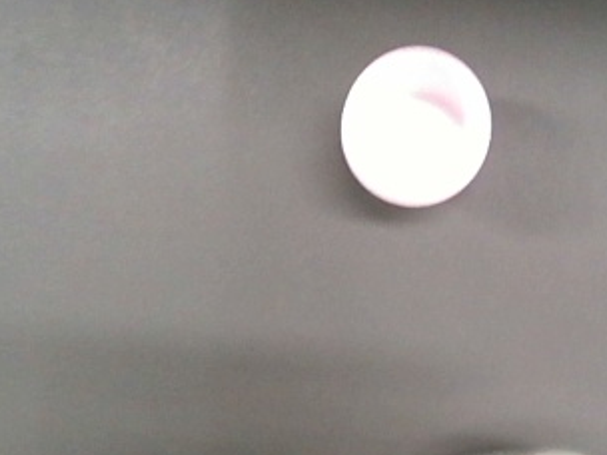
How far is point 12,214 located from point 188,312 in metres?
0.13

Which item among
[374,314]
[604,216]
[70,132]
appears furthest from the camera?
[70,132]

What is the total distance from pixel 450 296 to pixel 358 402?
0.09 meters

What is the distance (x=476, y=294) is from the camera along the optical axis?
1.562ft

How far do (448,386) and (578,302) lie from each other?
0.321 feet

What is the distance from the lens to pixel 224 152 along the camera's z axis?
0.51 m

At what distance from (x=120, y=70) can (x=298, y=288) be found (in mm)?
177

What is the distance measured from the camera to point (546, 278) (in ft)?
1.53

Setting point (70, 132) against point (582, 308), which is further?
point (70, 132)

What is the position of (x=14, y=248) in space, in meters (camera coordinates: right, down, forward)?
(-0.188, 0.015, 0.537)

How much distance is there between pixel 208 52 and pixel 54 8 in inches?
4.05

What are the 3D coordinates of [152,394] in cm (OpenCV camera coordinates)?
(-9.9, 11.2, 52.3)

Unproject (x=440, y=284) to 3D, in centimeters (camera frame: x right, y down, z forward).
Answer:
(8.6, 3.6, 48.0)

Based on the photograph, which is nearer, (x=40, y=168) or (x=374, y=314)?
(x=374, y=314)

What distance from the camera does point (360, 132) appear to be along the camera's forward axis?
0.43 m

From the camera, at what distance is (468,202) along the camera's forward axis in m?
0.47

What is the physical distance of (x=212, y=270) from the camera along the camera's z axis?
51.0 centimetres

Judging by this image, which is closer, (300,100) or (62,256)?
(300,100)

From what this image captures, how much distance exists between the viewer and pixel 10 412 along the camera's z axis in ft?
1.78

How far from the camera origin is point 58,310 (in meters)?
0.53

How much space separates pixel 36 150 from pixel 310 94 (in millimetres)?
183

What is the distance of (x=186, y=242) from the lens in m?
0.51

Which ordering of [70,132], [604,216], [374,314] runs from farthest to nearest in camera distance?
[70,132] → [374,314] → [604,216]
